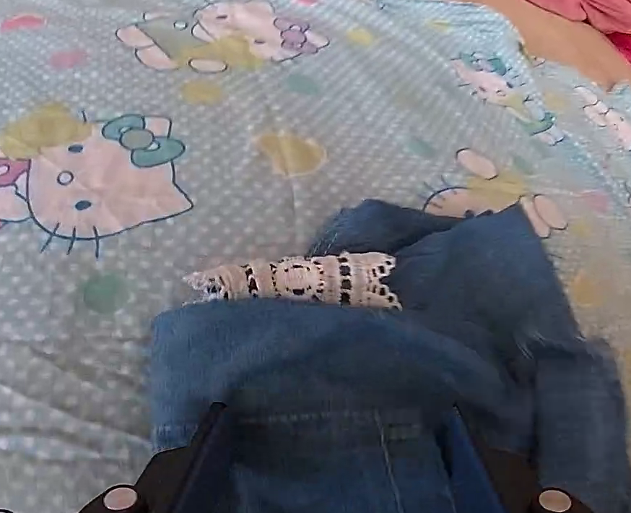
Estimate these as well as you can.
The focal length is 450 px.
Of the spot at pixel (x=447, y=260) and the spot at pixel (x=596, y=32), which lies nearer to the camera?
spot at pixel (x=447, y=260)
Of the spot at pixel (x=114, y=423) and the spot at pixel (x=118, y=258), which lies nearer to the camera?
spot at pixel (x=114, y=423)
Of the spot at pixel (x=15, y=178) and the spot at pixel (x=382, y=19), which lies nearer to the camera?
spot at pixel (x=15, y=178)
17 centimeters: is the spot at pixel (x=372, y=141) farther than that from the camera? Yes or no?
yes
